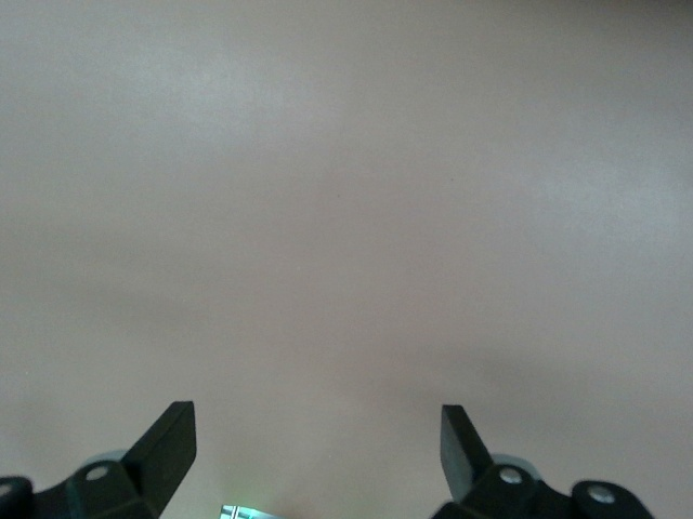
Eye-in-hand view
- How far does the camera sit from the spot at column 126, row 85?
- That's 557 millimetres.
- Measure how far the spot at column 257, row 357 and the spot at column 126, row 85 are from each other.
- Straight line: 412 millimetres.
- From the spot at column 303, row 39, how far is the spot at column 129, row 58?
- 234 millimetres or so.
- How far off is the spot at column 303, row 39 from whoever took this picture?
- Depth: 540 millimetres.
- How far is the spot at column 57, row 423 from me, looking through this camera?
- The depth is 631 millimetres.
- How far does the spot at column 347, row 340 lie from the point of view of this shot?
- Roughly 594 millimetres from the viewpoint.
